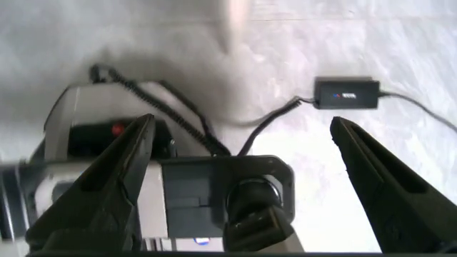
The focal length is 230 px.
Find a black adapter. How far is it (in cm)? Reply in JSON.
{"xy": [341, 93], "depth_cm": 81.1}
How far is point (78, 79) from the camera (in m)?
0.836
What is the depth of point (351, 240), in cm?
98.4
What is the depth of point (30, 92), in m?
0.856
